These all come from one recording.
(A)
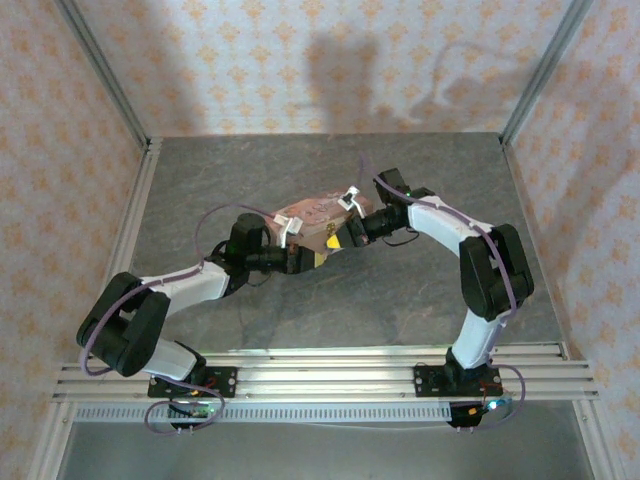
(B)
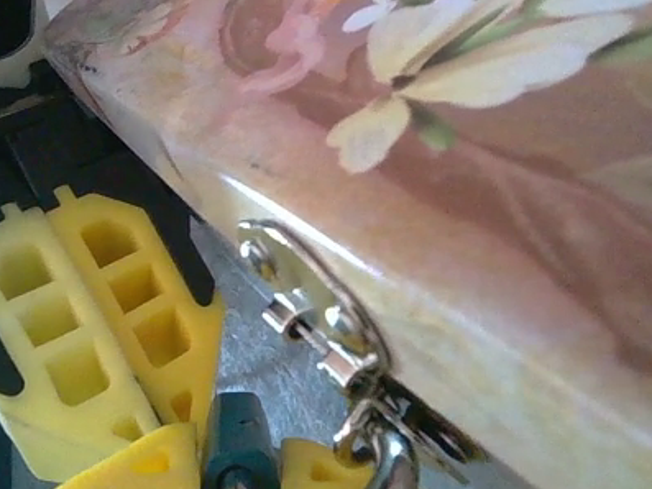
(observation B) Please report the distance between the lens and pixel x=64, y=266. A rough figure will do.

It's roughly 12 centimeters from the lens.

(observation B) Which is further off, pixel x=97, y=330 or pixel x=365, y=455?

Pixel x=97, y=330.

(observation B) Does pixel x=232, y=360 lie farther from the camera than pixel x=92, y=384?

Yes

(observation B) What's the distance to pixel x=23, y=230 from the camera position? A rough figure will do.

I'd estimate 12 centimeters.

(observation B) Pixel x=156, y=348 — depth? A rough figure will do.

The camera is 13 centimeters from pixel x=156, y=348.

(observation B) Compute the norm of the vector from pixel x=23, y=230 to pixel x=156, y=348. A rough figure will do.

I get 4 centimeters.

